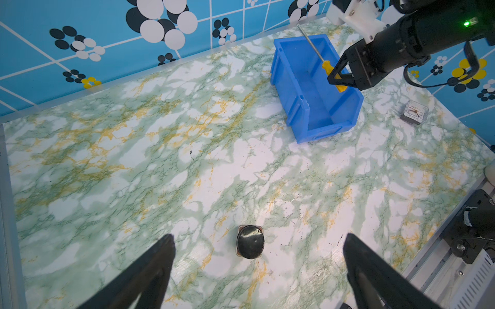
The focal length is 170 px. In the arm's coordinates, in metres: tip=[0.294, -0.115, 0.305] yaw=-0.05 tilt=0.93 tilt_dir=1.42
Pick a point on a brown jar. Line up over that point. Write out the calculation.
Brown jar: at (250, 242)
Going straight down, the gripper lands at: (236, 240)
Gap right in the picture: about 0.020 m
Gap up in the picture: about -0.003 m
Picture right, in the arm's axes = (cos(yaw), sin(yaw)) = (cos(-0.05), sin(-0.05)) = (0.999, -0.050)
Picture up, in the arm's axes = (-sin(yaw), cos(yaw)) = (0.050, 0.999)
Move = gap right * picture right + gap up * picture up = 0.020 * (0.999, -0.050) + (-0.003) * (0.050, 0.999) = (0.020, -0.004) m
Target = tip + move = (0.294, -0.115) + (0.020, -0.004) = (0.314, -0.119) m
Length of the move = sqrt(0.020^2 + (-0.004)^2) = 0.02040 m
Already lined up (within 0.02 m)? 0.02040 >= 0.02, so no
